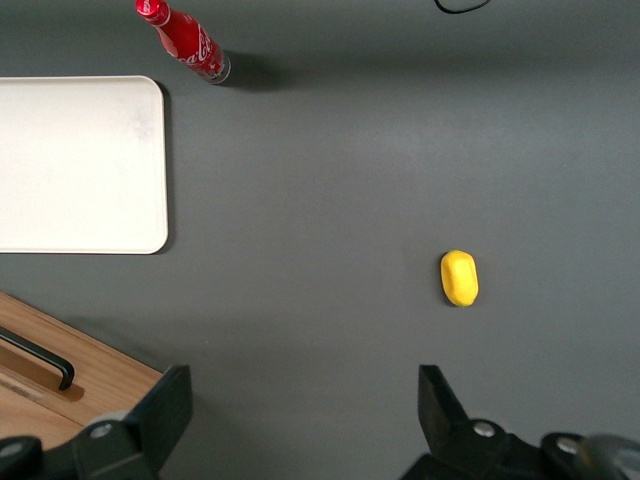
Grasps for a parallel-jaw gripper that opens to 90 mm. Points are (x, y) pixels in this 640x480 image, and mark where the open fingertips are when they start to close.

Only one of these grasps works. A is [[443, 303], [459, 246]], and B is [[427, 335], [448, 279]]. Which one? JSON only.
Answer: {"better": "A", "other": "finger_hits_object"}

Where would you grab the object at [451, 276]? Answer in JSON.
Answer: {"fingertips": [[434, 279], [479, 274]]}

